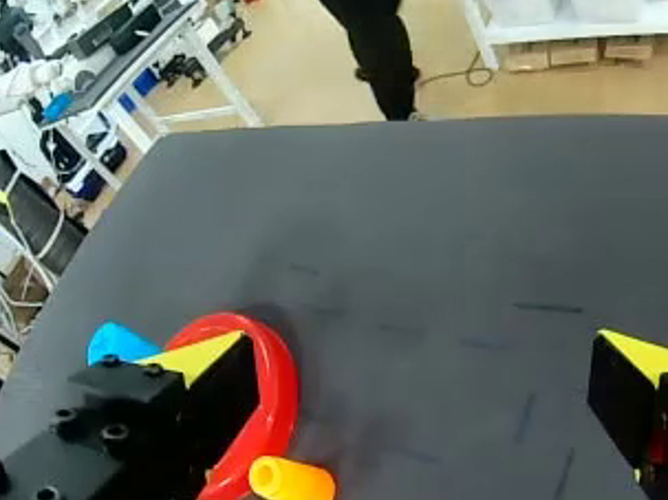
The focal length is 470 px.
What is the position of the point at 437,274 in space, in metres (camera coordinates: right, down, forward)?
(0.075, 0.018, 0.338)

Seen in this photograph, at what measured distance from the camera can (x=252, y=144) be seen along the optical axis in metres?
0.62

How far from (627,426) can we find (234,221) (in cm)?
49.0

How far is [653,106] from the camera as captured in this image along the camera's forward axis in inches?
42.07

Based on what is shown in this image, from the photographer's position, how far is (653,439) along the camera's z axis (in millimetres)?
68

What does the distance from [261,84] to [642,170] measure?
2653 mm

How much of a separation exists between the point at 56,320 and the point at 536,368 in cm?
72.8

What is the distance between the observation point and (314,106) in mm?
2146

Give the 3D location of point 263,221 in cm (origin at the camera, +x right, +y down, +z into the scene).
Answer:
(-7.6, -2.9, 49.7)

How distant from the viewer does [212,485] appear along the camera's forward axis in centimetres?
31.0

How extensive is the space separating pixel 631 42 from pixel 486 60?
54.6 centimetres

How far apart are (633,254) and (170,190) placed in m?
0.62

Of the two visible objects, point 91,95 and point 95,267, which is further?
point 91,95

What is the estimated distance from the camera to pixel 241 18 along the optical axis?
3646 millimetres

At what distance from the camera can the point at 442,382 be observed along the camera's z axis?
28.9 centimetres

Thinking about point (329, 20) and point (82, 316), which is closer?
point (82, 316)

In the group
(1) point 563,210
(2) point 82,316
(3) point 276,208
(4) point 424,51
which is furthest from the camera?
(4) point 424,51

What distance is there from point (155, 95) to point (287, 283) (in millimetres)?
4105

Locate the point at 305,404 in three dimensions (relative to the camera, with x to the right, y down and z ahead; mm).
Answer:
(-25, 116, 339)

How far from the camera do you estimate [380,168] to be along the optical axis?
1.452ft

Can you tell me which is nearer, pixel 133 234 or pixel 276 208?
pixel 276 208

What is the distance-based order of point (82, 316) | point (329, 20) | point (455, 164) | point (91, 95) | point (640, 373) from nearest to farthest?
point (640, 373), point (455, 164), point (82, 316), point (91, 95), point (329, 20)

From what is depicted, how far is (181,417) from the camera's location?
0.08 m
